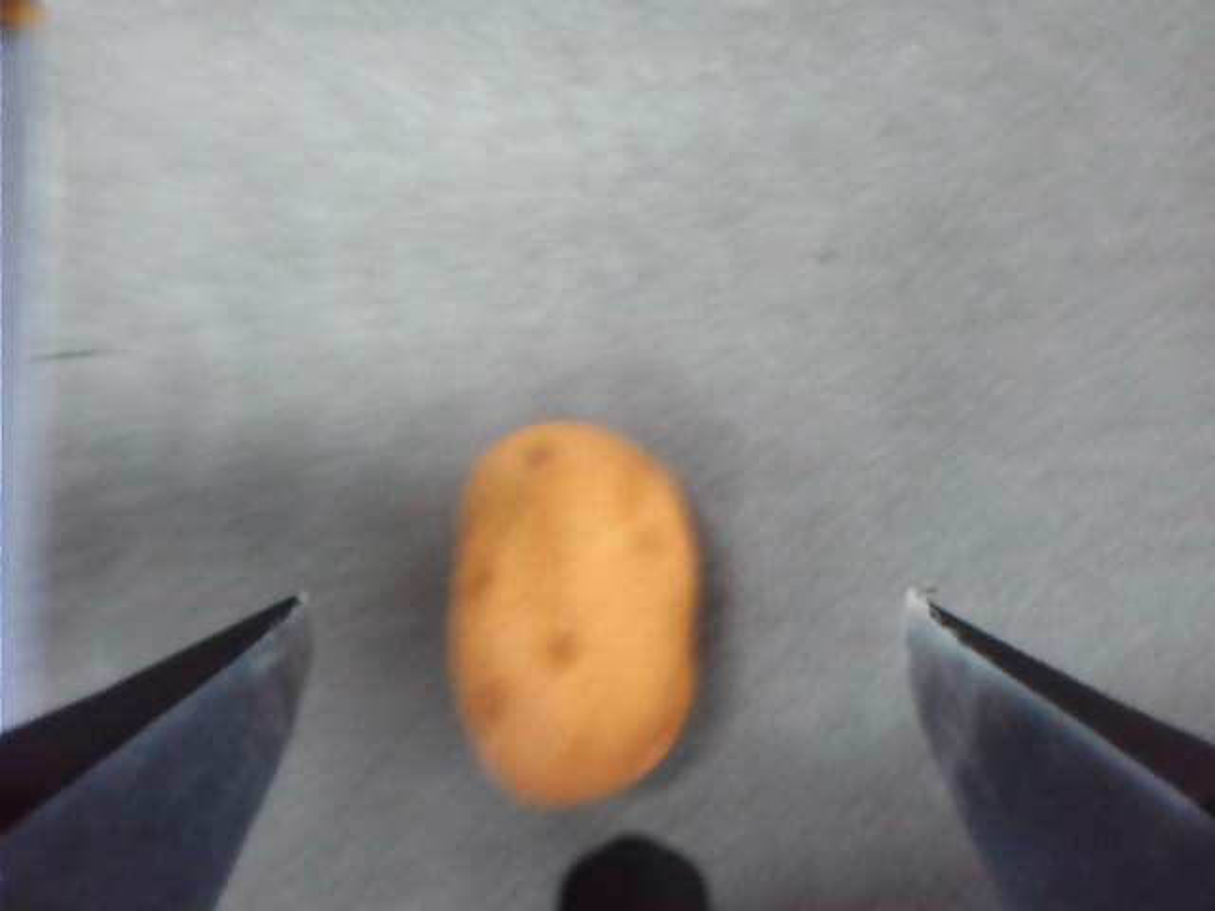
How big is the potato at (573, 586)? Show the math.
Actual span ≈ 8.7 cm
Edges: (569, 804), (577, 424)
Apparent span = √((577 - 569)² + (804 - 424)²) = 380 px
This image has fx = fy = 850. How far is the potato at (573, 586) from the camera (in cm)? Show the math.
Distance = focal length × actual span / apparent span = 850 × 8.7 / 380 = 19.5 cm
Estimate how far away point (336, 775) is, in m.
0.219
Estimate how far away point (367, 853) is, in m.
0.214
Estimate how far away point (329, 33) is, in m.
0.299
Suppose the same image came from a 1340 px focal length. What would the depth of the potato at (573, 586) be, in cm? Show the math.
Distance = focal length × actual span / apparent span = 1340 × 8.7 / 380 = 30.7 cm
